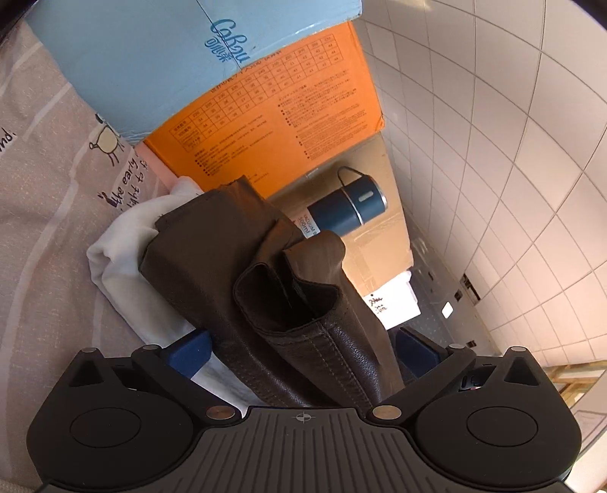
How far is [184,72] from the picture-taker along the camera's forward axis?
0.187 m

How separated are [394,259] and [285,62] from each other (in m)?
0.502

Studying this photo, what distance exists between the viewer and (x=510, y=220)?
2.436 m

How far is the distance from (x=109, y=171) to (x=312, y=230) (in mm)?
281

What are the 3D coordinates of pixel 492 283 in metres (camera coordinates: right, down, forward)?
(2.751, 0.317, 3.510)

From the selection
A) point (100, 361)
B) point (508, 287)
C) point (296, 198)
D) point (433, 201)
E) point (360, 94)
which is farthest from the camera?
point (433, 201)

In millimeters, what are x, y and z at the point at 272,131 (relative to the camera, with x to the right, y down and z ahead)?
(-42, -166, 333)

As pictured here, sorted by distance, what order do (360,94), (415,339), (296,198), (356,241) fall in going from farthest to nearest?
1. (356,241)
2. (296,198)
3. (360,94)
4. (415,339)

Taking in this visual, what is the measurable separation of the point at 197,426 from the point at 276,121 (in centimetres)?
34.3

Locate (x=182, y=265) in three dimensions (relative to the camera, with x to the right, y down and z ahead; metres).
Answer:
(-0.054, 0.002, 0.117)

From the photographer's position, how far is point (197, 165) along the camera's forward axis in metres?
0.326

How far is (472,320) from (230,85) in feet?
18.387

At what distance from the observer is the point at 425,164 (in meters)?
3.789

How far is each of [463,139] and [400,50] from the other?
1.245 meters

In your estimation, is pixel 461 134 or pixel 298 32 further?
pixel 461 134

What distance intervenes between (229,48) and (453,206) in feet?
13.587

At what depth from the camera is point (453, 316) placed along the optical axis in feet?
17.362

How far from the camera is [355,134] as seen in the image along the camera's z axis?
374mm

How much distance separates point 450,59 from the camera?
184.0 centimetres

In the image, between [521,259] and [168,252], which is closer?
[168,252]

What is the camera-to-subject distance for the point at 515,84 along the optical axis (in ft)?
4.425

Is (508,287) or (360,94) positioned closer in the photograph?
(360,94)

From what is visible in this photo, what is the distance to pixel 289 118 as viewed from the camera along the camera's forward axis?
32.8cm
